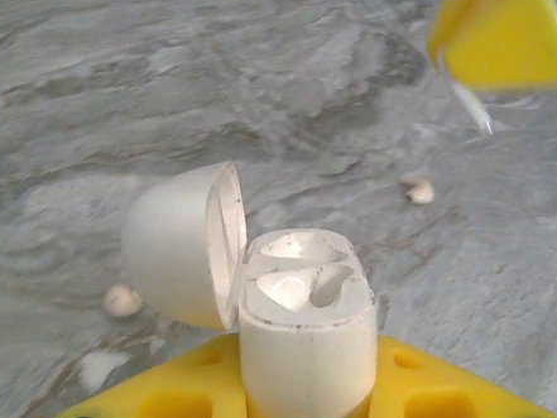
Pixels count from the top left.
(1) Tell me which of the charging case @ x=306, y=341 and the surface at x=166, y=176 sits nearer to the lens.
Solution: the charging case @ x=306, y=341
(2) quick q: the surface at x=154, y=39 farther from cam than the surface at x=437, y=336?
Solution: yes
(3) At what distance from the camera does the surface at x=323, y=310 appear?
Solution: around 6.8cm
